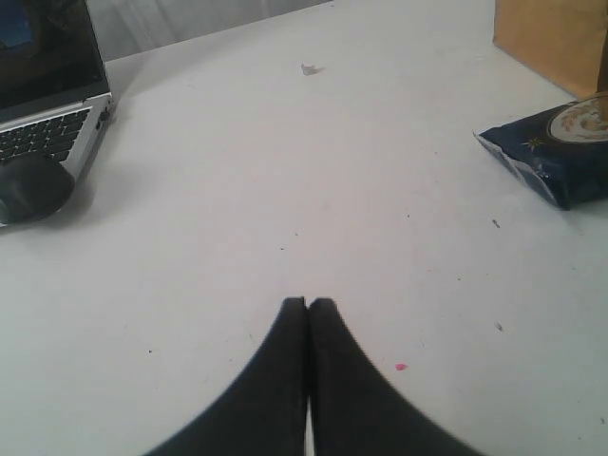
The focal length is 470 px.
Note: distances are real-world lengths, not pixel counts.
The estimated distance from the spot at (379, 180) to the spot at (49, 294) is 269 millimetres.
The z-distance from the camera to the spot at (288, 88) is 530 millimetres.
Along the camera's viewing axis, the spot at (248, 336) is 286 millimetres out.
